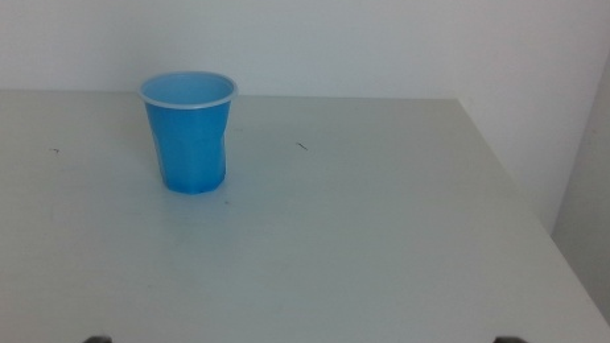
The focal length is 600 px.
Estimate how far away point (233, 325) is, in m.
0.336
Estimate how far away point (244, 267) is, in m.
0.382
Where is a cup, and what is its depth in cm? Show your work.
Position in the image: (197, 136)
Endpoints: (188, 71), (188, 193)
Size in the image = 193 - 71 = 122 px
Physical size: about 9.3 cm
Depth = focal length * physical size / size in the image = 600 * 9.3 / 122 = 45.7 cm
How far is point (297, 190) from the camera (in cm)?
46.6
